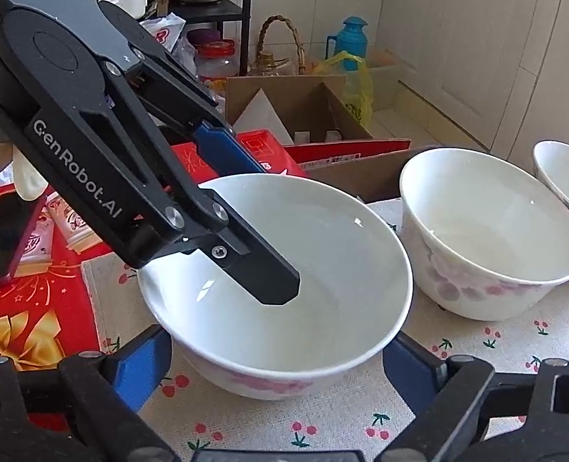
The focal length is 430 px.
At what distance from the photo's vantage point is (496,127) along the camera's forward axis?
126.1 cm

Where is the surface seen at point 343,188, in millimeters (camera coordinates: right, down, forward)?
(99, -73, 725)

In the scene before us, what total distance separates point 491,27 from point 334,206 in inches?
52.49

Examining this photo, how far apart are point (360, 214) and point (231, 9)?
1.26 meters

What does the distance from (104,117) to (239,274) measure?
0.220 ft

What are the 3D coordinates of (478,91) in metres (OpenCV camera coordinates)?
(0.655, -0.473, 1.297)

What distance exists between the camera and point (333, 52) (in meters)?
1.56

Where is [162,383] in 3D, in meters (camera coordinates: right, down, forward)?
(-0.052, 0.065, 0.171)

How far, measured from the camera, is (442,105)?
1485 mm

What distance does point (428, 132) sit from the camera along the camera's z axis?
1.57m

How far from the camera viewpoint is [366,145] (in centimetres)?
75.0

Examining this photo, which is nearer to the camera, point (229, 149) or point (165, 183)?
point (165, 183)

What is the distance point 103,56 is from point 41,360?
11.04 inches

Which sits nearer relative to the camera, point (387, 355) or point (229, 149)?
point (387, 355)

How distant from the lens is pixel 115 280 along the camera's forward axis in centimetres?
21.6

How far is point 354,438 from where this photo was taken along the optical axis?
16.5 centimetres

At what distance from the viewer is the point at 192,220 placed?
0.12 m

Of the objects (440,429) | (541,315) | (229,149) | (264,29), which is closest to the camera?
(440,429)

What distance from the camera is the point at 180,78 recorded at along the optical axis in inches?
7.66

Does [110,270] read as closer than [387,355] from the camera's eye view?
No

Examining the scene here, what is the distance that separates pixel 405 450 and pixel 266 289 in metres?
0.09

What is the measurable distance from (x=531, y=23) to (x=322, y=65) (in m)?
0.66

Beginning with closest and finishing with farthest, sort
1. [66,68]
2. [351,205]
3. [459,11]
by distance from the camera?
[66,68], [351,205], [459,11]
